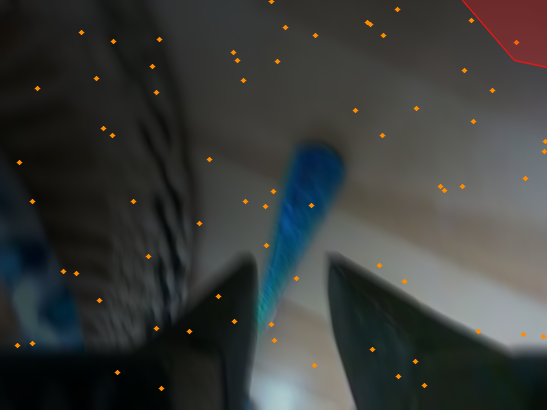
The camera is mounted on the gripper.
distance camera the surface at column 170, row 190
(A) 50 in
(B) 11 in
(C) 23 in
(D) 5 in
D
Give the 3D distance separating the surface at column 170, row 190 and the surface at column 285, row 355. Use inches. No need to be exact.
3 in
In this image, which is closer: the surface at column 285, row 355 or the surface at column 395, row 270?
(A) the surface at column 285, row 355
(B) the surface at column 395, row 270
B
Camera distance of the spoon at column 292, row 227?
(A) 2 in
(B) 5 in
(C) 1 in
B
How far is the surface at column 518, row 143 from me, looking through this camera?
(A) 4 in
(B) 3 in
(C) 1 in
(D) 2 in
A
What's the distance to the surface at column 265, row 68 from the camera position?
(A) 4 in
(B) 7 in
A
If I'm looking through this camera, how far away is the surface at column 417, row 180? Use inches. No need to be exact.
5 in
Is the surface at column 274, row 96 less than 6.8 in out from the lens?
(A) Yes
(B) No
A
